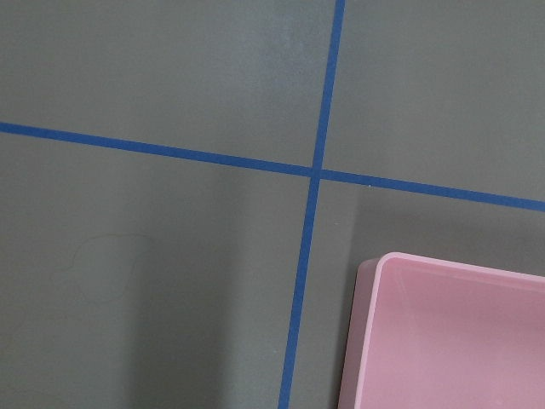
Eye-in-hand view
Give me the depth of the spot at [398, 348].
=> Around 39.0 centimetres
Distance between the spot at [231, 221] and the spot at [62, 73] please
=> Around 23.9 centimetres
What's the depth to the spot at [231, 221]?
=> Around 40.3 centimetres
